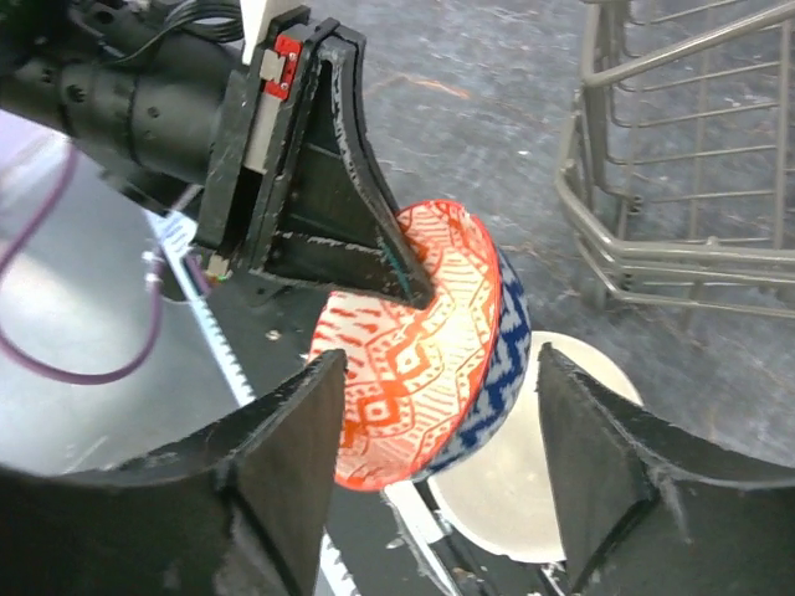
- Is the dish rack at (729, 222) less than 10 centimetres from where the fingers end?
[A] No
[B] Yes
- A
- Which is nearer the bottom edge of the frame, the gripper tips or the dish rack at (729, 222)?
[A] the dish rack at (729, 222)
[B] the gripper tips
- B
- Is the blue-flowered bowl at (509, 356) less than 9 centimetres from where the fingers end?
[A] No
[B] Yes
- B
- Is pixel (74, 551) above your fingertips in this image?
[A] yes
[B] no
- B
